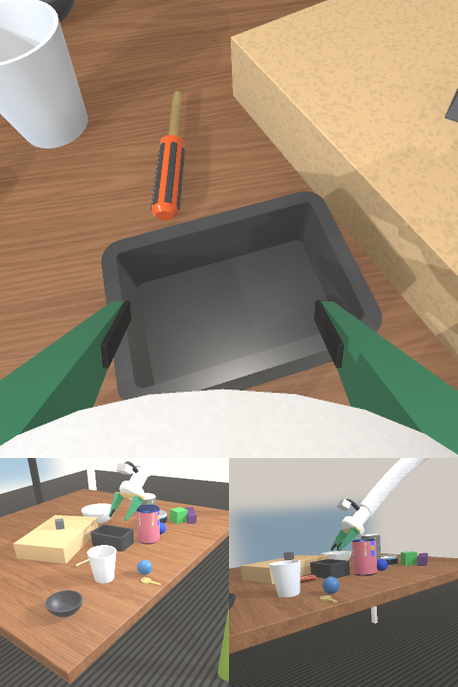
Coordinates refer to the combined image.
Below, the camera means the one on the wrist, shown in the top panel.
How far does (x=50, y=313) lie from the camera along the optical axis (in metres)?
0.221

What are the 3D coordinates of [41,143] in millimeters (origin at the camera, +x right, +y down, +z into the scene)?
(-144, -66, 283)

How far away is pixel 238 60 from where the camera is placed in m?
0.270

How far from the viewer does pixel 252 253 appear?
231 mm

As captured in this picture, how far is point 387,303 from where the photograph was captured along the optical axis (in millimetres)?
214

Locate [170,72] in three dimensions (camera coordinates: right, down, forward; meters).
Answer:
(-0.052, -0.139, 0.329)

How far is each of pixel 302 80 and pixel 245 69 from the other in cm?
4.9

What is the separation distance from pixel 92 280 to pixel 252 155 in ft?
0.470

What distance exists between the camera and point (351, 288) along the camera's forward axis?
174 millimetres

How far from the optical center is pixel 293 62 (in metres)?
0.248

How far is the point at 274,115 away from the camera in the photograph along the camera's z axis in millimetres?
259

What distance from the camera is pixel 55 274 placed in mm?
234

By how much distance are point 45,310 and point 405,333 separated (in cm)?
21.2
